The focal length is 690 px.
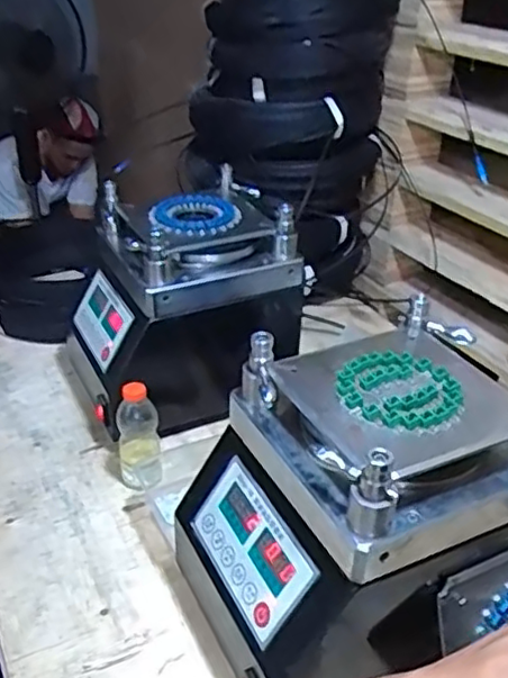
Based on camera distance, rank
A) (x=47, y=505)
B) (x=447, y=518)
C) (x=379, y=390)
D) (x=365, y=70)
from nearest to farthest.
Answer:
1. (x=447, y=518)
2. (x=379, y=390)
3. (x=47, y=505)
4. (x=365, y=70)

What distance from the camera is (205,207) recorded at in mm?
949

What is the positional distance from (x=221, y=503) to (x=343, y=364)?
0.563 ft

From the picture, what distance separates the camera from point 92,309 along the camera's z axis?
0.978 meters

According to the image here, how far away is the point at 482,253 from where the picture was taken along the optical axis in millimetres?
1411

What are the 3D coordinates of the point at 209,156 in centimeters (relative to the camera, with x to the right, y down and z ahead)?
(-8.2, -33.3, 128.3)

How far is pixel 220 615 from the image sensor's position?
70.3 cm

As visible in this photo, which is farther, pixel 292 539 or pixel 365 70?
pixel 365 70

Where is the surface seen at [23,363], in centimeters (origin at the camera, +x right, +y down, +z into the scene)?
(-37.8, 4.0, 111.7)

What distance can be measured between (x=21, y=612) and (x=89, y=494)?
0.199 m

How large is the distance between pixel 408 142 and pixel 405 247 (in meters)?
0.200

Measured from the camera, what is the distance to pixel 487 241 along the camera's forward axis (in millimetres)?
1390

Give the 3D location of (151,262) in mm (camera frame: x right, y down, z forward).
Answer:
(-122, -91, 822)

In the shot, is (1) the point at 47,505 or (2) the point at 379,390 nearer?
(2) the point at 379,390

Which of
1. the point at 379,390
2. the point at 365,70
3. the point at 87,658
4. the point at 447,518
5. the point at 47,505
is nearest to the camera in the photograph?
the point at 447,518

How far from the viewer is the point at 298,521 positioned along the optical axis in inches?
22.12

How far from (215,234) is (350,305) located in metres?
0.480

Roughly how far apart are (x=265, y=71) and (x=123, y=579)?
79.9cm

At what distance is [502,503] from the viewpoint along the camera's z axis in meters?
0.549

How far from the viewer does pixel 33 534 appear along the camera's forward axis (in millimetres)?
802

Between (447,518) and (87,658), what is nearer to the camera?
(447,518)

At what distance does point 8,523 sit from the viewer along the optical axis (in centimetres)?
82.0

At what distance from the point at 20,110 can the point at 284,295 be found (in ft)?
5.804
